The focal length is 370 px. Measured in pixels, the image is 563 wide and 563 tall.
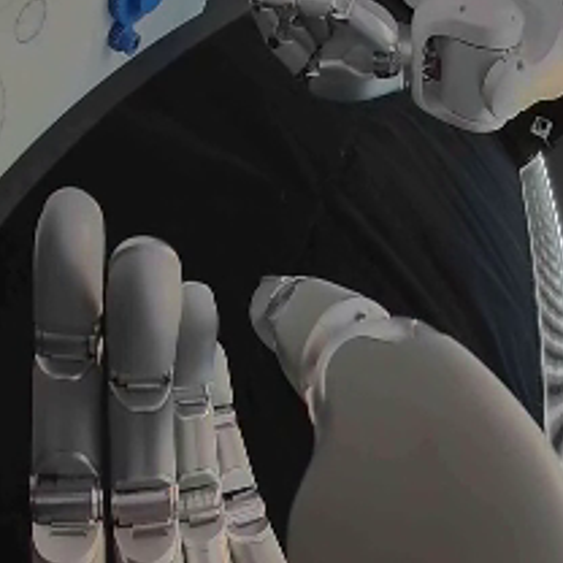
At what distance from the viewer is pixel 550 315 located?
1.450 metres

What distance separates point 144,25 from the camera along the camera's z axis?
12.55 inches

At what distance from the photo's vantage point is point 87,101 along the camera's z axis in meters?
0.308

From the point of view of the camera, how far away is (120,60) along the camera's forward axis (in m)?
0.312

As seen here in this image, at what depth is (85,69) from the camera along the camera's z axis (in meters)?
0.268

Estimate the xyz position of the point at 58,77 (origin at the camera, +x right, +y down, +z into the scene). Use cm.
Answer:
(-16.2, -13.0, 24.0)

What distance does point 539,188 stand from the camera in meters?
2.197

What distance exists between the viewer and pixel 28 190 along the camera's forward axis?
0.289 m

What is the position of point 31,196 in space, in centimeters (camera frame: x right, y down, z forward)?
(-21.9, -7.3, 29.0)

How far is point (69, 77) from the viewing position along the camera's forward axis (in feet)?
0.831

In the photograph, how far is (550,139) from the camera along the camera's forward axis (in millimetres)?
2321

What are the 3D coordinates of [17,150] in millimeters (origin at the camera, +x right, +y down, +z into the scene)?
(-194, -91, 238)
